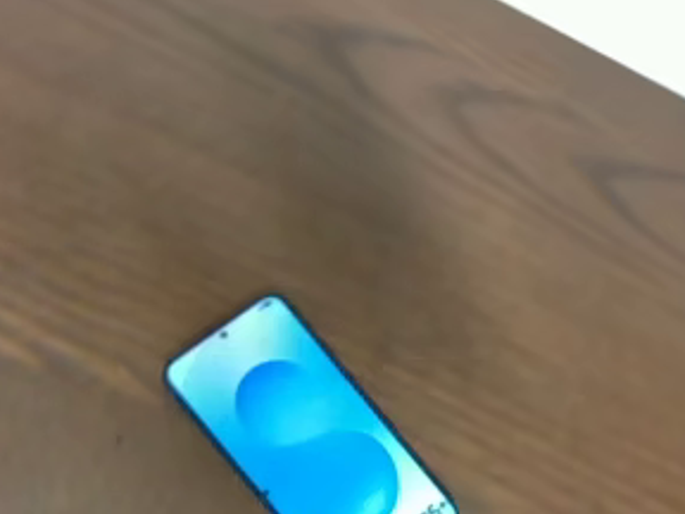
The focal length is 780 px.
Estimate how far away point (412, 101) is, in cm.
48.3
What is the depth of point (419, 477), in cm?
40.8
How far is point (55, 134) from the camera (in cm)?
39.7
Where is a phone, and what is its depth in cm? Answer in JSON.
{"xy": [260, 381], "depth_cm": 39.2}
